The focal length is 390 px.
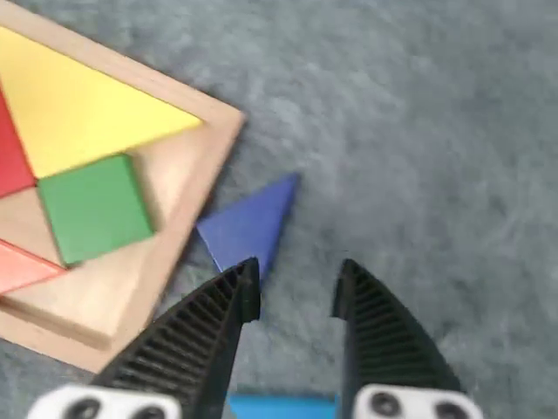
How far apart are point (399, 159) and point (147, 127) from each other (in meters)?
0.112

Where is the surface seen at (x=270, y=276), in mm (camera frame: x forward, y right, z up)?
(177, -2, -32)

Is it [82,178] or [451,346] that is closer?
[82,178]

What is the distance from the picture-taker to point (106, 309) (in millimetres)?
168

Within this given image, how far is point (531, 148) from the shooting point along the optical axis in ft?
0.616

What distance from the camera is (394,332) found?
0.094 metres

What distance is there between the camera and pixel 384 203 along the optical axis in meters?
0.182

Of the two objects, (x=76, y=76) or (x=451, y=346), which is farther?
(x=451, y=346)

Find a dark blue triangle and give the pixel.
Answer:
[251,226]

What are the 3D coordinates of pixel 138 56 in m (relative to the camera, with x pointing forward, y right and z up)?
(0.174, -0.060, 0.065)

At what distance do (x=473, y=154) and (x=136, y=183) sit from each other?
0.152m

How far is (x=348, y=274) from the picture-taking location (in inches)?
4.71

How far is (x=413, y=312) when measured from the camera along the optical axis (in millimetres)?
182

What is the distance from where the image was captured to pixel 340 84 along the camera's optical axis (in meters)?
0.180

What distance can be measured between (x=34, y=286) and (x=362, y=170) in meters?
0.150

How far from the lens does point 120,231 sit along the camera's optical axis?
6.29 inches

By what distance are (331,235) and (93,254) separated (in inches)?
3.96
